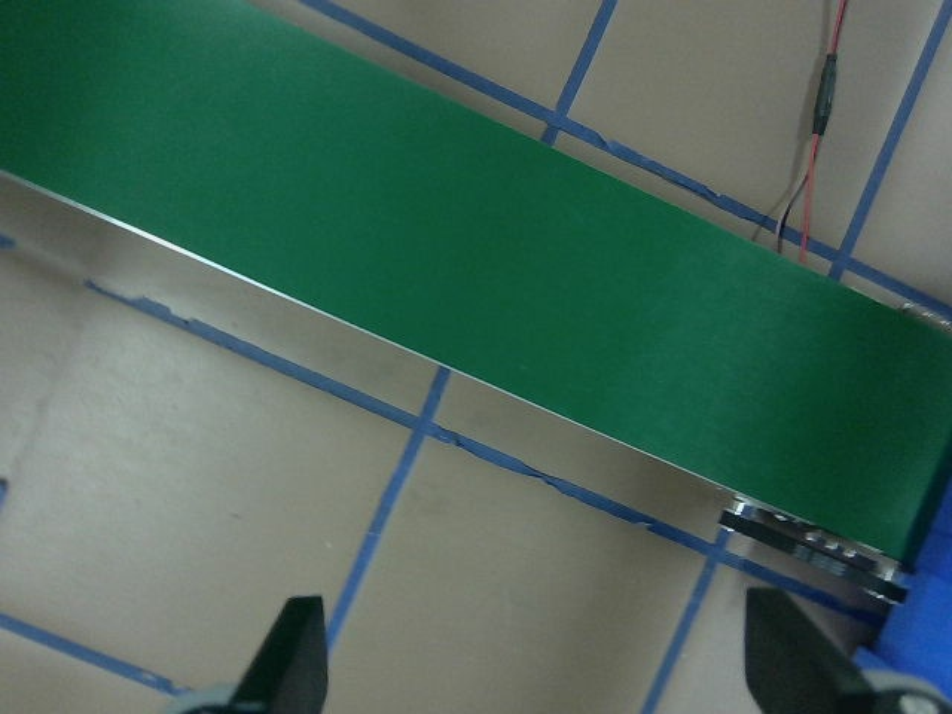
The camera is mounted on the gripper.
how much do i slide the jaws over and up or down so they're lined up on the green conveyor belt @ 203,122
(Unit: inches) Positive means left and down.
Answer: [6.9, -6.8]
How far is it, along the gripper's heading, from the fingertips to the green conveyor belt @ 203,122? (Unit: inches)
Answer: 10.4
